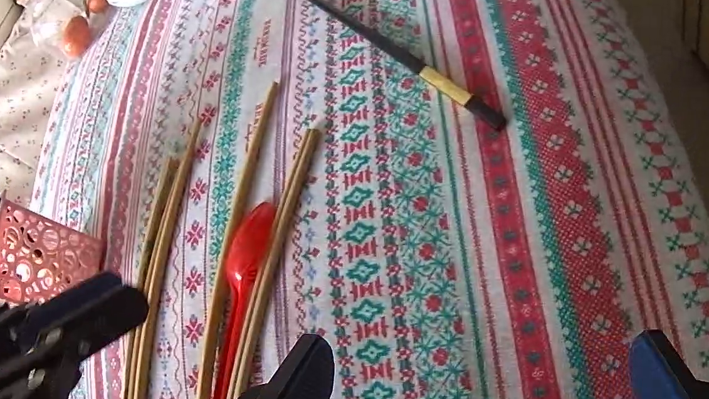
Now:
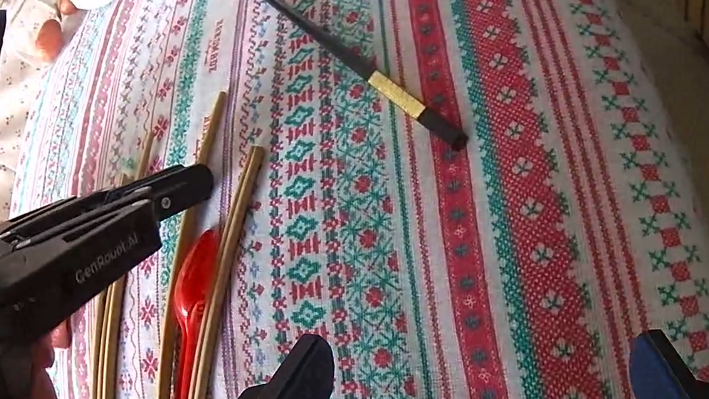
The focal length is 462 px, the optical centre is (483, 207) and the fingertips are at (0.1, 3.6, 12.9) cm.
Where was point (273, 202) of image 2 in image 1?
[330, 176]
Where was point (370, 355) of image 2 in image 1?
[422, 301]
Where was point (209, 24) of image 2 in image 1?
[256, 23]
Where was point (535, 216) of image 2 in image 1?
[566, 179]
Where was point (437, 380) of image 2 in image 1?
[483, 318]
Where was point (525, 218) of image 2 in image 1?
[558, 181]
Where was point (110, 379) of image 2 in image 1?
[147, 348]
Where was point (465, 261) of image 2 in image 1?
[508, 217]
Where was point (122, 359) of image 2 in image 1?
[161, 328]
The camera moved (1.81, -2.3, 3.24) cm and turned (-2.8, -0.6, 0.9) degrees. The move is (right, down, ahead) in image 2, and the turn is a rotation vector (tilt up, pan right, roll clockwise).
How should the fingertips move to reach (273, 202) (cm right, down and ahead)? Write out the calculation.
Match in image 1: (330, 176)
Lens distortion: too large to triangulate
Estimated depth ≈ 18.9 cm
Right of the camera ≈ -9.2 cm
Down from the camera ≈ -0.2 cm
Offset = (right, down, depth) − fingertips = (-9.2, -0.2, 18.9) − (0.1, 3.6, 12.9) = (-9.3, -3.8, 6.0) cm
Would closing now pinch that exact spot? no
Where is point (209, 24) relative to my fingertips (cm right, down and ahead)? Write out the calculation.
Match in image 1: (256, 23)
Lens distortion: too large to triangulate
Estimated depth ≈ 24.6 cm
Right of the camera ≈ -17.9 cm
Down from the camera ≈ -12.0 cm
Offset = (right, down, depth) − fingertips = (-17.9, -12.0, 24.6) − (0.1, 3.6, 12.9) = (-18.0, -15.6, 11.7) cm
Would closing now pinch that exact spot? no
